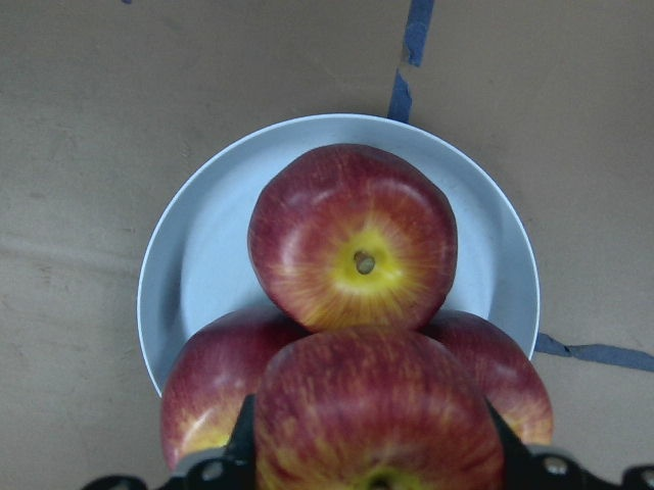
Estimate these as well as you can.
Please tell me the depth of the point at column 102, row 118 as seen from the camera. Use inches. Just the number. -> 8.5
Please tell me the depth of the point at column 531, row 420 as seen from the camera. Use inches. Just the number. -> 6.7
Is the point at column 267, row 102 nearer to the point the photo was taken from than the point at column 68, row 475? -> yes
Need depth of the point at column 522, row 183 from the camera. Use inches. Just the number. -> 8.8
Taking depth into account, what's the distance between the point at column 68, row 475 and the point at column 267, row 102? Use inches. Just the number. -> 8.7
